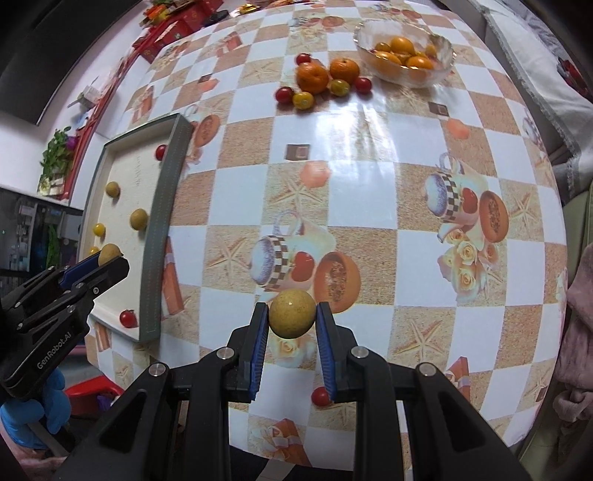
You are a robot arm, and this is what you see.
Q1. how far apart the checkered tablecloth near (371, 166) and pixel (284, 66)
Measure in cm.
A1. It's about 20.1cm.

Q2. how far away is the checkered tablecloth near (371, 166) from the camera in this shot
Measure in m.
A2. It's roughly 0.204m from the lens.

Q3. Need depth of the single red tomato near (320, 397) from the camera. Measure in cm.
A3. 16.3cm from the camera.

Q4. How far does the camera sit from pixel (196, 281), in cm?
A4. Roughly 22.7cm from the viewpoint.

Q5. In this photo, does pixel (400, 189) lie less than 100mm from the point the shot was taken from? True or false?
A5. False.

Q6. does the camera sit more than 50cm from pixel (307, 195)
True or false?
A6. False.

